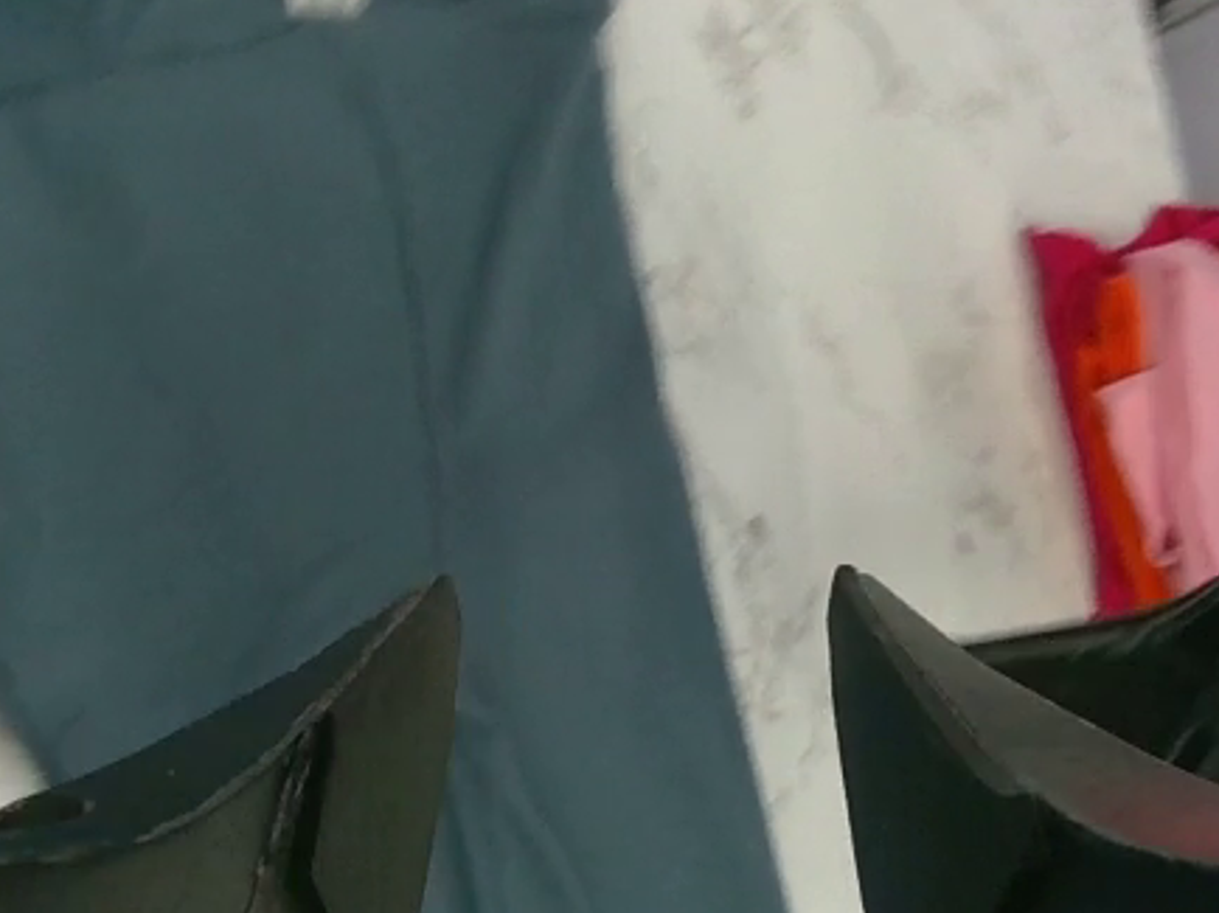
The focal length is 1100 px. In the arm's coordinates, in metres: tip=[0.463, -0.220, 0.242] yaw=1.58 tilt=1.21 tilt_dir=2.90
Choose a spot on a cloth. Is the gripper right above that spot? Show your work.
Cloth: pixel (214, 316)
Where the gripper would land: (235, 686)
Error right in the image ≈ -0.018 m
Error up in the image ≈ 0.113 m
Image right, in the arm's axes = (cos(yaw), sin(yaw)) = (cos(1.58), sin(1.58)) = (-0.009, 1.000)
Image up, in the arm's axes = (-sin(yaw), cos(yaw)) = (-1.000, -0.009)
Move = error right × image right + error up × image up = -0.018 × (-0.009, 1.000) + 0.113 × (-1.000, -0.009) = (-0.113, -0.019) m
Goal = tip + move = (0.463, -0.220) + (-0.113, -0.019) = (0.350, -0.239) m
Length of the move = √((-0.113)² + (-0.019)²) = 0.115 m
Lined up (within 0.02 m)? 0.115 ≥ 0.02, so no
